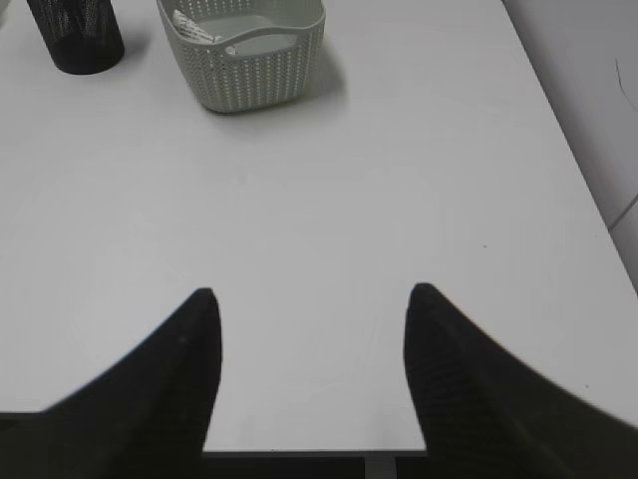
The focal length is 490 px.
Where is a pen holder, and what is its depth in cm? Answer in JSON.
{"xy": [78, 29], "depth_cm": 50.1}
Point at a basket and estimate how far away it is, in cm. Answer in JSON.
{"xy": [253, 85], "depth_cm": 46.6}
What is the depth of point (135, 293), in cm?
37.3
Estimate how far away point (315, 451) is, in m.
0.310
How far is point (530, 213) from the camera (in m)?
0.430
